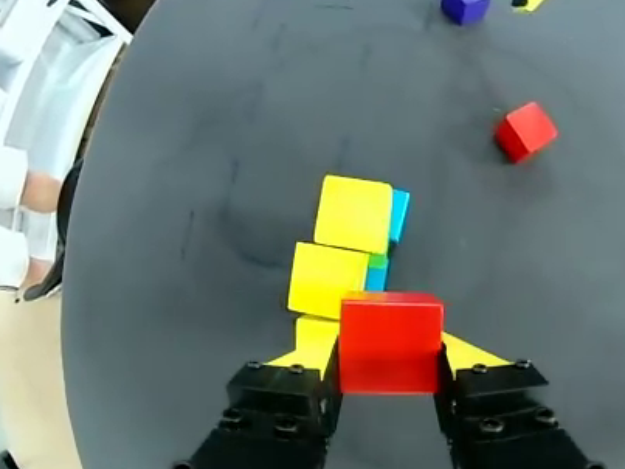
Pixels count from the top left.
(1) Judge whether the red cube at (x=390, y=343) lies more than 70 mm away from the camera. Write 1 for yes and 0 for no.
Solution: 1
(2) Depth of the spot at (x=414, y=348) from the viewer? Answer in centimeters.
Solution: Approx. 9.2 cm.
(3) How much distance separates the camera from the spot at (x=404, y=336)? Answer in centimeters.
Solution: Approx. 9.3 cm.
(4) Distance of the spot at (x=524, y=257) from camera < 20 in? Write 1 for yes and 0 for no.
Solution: 1
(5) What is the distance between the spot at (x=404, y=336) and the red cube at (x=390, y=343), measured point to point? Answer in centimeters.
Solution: Approx. 0.5 cm.
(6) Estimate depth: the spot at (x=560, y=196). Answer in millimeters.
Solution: Approx. 195 mm.
